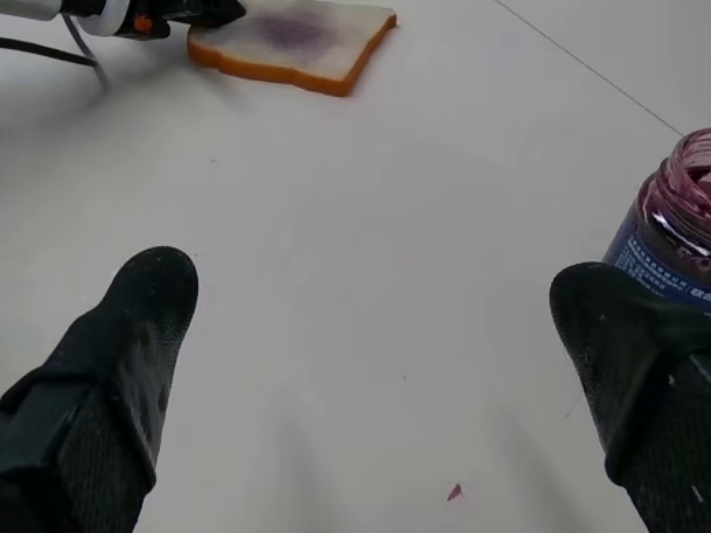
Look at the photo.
Report the depth value at the point at [468, 528]. Answer in cm.
=> 18.3
Given the point at [119, 461] and the point at [490, 443], return the one closer to the camera.
=> point at [119, 461]
How far into the scene is the point at [123, 308], counting from the camera (cm)?
=> 7.8
